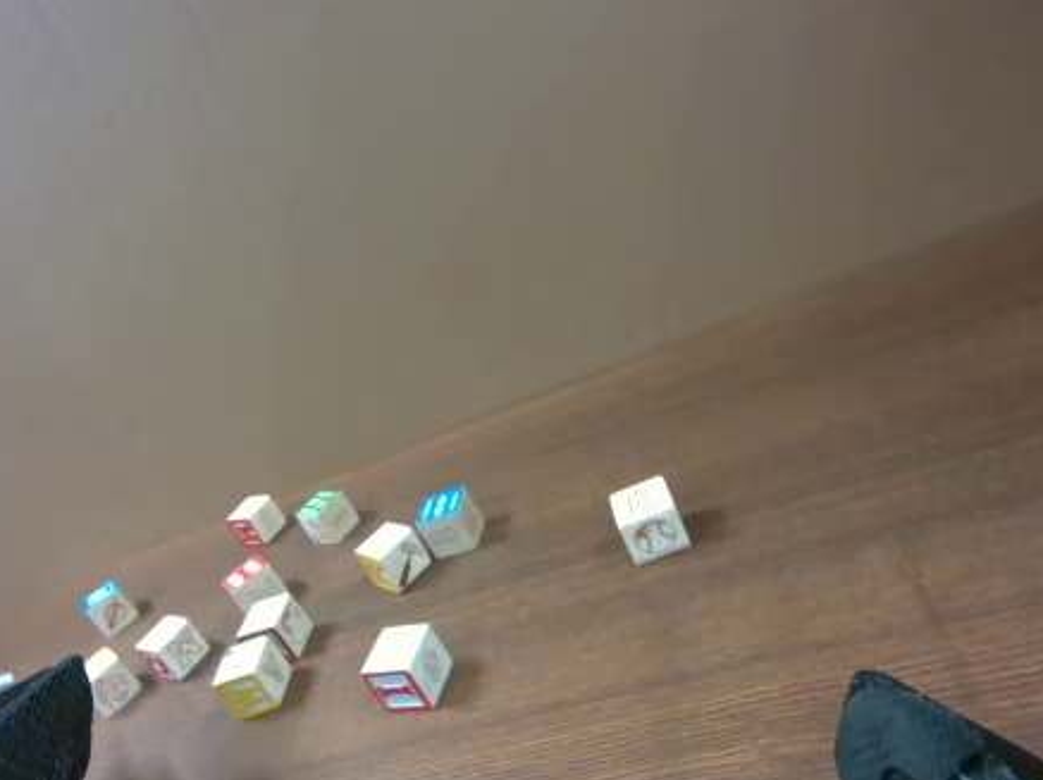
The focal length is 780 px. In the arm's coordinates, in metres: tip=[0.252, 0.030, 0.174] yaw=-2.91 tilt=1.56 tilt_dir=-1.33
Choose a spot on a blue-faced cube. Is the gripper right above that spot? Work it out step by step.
Blue-faced cube: at (449, 521)
Going straight down, the gripper lands: below the picture
Error right in the picture ~ -0.090 m
Error up in the picture ~ 0.332 m
Picture right, in the arm's axes = (cos(yaw), sin(yaw)) = (cos(-2.91), sin(-2.91)) = (-0.973, -0.230)
Picture up, in the arm's axes = (-sin(yaw), cos(yaw)) = (0.230, -0.973)
Move = error right * picture right + error up * picture up = -0.090 * (-0.973, -0.230) + 0.332 * (0.230, -0.973) = (0.164, -0.302) m
New position = tip + move = (0.252, 0.030) + (0.164, -0.302) = (0.416, -0.272) m
Length of the move = sqrt(0.164**2 + (-0.302)**2) = 0.344 m
Lined up (within 0.02 m)? 0.344 >= 0.02, so no
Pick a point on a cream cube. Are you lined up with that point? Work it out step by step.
Cream cube: at (406, 671)
Going straight down, the gripper lands: below the picture
Error right in the picture ~ -0.108 m
Error up in the picture ~ 0.208 m
Picture right, in the arm's axes = (cos(yaw), sin(yaw)) = (cos(-2.91), sin(-2.91)) = (-0.973, -0.230)
Picture up, in the arm's axes = (-sin(yaw), cos(yaw)) = (0.230, -0.973)
Move = error right * picture right + error up * picture up = -0.108 * (-0.973, -0.230) + 0.208 * (0.230, -0.973) = (0.153, -0.178) m
New position = tip + move = (0.252, 0.030) + (0.153, -0.178) = (0.405, -0.148) m
Length of the move = sqrt(0.153**2 + (-0.178)**2) = 0.235 m
Lined up (within 0.02 m)? 0.235 >= 0.02, so no
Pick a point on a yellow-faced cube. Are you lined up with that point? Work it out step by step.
Yellow-faced cube: at (251, 676)
Going straight down, the gripper lands: below the picture
Error right in the picture ~ -0.209 m
Error up in the picture ~ 0.252 m
Picture right, in the arm's axes = (cos(yaw), sin(yaw)) = (cos(-2.91), sin(-2.91)) = (-0.973, -0.230)
Picture up, in the arm's axes = (-sin(yaw), cos(yaw)) = (0.230, -0.973)
Move = error right * picture right + error up * picture up = -0.209 * (-0.973, -0.230) + 0.252 * (0.230, -0.973) = (0.261, -0.197) m
New position = tip + move = (0.252, 0.030) + (0.261, -0.197) = (0.513, -0.167) m
Length of the move = sqrt(0.261**2 + (-0.197)**2) = 0.327 m
Lined up (within 0.02 m)? 0.327 >= 0.02, so no
